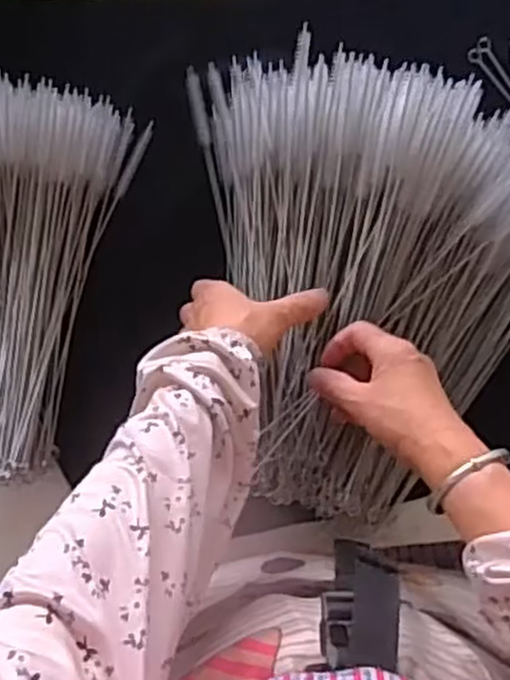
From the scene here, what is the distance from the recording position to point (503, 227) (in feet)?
1.944

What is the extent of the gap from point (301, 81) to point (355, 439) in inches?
10.79

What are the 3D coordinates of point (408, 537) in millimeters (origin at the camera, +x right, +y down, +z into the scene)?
(124, 160, 642)

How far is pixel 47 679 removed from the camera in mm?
299

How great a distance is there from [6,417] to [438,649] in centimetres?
35.4

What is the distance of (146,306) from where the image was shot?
0.871m

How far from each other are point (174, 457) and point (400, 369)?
0.180m

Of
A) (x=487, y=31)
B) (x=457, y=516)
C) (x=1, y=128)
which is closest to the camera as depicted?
(x=457, y=516)

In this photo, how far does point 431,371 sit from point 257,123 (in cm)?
23.0

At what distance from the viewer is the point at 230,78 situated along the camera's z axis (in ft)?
1.955

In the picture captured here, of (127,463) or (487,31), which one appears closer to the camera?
(127,463)

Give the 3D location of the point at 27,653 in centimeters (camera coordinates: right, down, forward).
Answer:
(-9.1, 12.5, 30.3)

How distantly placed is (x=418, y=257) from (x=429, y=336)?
6.2cm

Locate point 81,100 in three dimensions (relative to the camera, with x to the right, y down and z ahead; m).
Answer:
(-0.142, -0.197, 0.606)

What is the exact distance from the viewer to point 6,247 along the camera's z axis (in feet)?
1.972

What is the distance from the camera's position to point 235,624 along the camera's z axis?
18.22 inches

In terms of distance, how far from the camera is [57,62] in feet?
2.153

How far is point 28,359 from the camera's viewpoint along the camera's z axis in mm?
599

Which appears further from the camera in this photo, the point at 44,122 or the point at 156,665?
the point at 44,122

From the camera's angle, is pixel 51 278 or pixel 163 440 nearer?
pixel 163 440

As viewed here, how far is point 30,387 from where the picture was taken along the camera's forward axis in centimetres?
59.9

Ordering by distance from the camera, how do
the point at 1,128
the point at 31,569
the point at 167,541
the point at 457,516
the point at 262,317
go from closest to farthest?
the point at 31,569 < the point at 167,541 < the point at 457,516 < the point at 262,317 < the point at 1,128

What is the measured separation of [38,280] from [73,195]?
0.247ft
